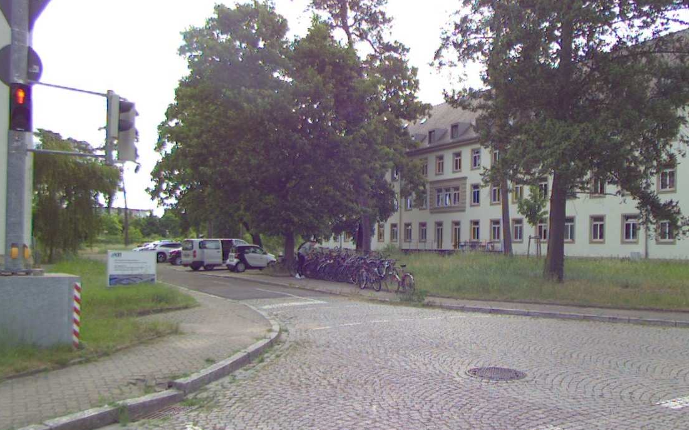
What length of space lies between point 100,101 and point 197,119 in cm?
1922

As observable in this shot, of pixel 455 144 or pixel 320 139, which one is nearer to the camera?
pixel 320 139

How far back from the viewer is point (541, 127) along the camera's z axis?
16860 mm

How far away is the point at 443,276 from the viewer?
67.7 ft

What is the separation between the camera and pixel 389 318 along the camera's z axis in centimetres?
1222

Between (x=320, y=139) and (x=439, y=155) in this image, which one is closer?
(x=320, y=139)

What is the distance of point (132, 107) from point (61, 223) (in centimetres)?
2811

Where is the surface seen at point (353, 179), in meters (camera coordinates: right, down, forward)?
(0.46, -1.68, 30.64)

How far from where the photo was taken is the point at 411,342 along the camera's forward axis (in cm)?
944

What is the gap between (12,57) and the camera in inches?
329

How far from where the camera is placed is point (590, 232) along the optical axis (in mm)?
48684

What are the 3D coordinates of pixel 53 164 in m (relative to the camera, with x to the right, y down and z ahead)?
(-15.59, -2.56, 34.06)

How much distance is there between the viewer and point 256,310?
13.9 metres

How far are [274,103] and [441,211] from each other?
4076 centimetres

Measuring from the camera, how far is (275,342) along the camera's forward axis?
10101mm

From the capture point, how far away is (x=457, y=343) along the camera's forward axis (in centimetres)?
905

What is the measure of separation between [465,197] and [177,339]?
55.1 metres

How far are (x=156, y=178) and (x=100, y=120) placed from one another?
49.6 meters

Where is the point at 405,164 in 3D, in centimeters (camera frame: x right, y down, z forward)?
(625, -494, 6287)

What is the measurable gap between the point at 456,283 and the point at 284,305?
244 inches

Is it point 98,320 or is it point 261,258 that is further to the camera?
point 261,258

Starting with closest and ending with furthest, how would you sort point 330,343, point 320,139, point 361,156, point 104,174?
point 330,343
point 320,139
point 361,156
point 104,174

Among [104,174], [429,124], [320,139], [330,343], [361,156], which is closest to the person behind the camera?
[330,343]
